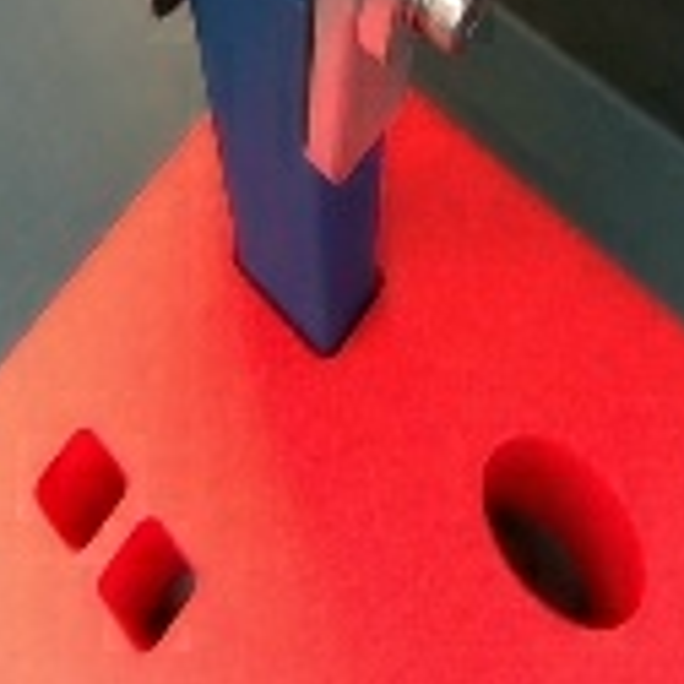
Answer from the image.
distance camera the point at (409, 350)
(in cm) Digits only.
21.0
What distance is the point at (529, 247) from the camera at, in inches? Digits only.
8.6
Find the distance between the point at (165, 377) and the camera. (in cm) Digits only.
20.9
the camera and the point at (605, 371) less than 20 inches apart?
Yes
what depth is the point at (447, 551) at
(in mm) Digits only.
196
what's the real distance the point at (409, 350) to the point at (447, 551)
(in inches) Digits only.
1.4
